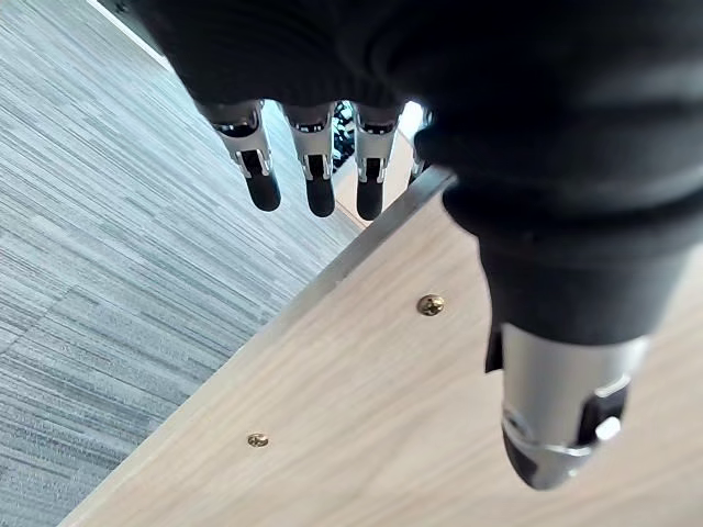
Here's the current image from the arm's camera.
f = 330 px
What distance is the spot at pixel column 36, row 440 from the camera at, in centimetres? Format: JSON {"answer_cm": 55.2}
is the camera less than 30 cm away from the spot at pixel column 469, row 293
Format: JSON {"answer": true}
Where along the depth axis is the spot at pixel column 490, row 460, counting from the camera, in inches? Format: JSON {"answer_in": 7.6}
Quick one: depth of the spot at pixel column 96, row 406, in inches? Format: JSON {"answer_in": 25.6}
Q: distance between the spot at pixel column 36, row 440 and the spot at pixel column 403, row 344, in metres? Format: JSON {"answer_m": 0.732}
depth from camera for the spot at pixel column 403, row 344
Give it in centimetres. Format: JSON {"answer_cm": 15.9}
